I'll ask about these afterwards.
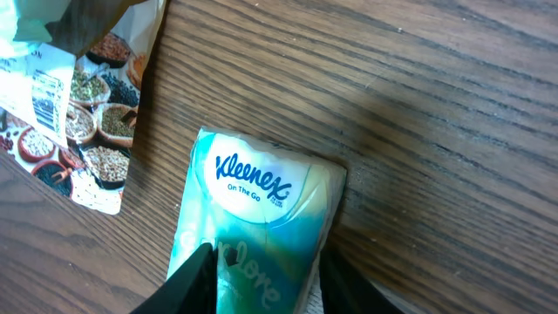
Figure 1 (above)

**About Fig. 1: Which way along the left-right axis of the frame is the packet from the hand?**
left

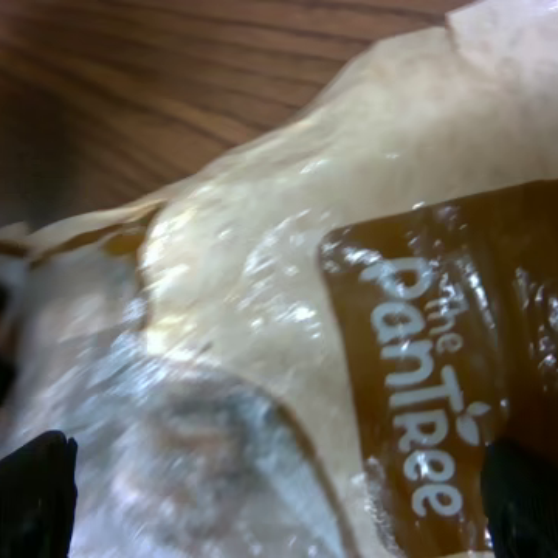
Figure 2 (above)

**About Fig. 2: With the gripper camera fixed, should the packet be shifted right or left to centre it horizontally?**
left

